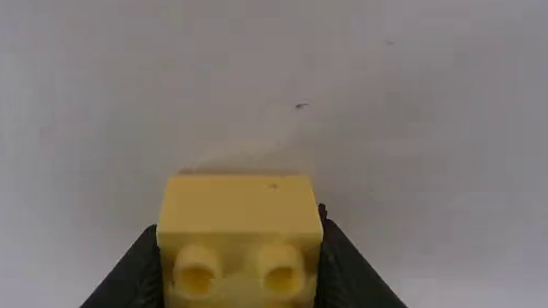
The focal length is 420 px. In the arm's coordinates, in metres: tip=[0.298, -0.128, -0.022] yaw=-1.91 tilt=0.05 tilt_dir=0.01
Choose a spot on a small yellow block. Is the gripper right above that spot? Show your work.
Small yellow block: pixel (239, 203)
Where the gripper would land: (239, 245)
Offset right in the picture ≈ 0.001 m
Offset up in the picture ≈ 0.012 m
Picture right, in the arm's axes = (cos(yaw), sin(yaw)) = (cos(-1.91), sin(-1.91)) = (-0.333, -0.943)
Picture up, in the arm's axes = (-sin(yaw), cos(yaw)) = (0.943, -0.333)
Move = offset right * picture right + offset up * picture up = 0.001 * (-0.333, -0.943) + 0.012 * (0.943, -0.333) = (0.011, -0.005) m
Target = tip + move = (0.298, -0.128) + (0.011, -0.005) = (0.309, -0.133) m
Distance to move = sqrt(0.011^2 + (-0.005)^2) = 0.012 m
Lined up (within 0.02 m)? 0.012 < 0.02, so yes
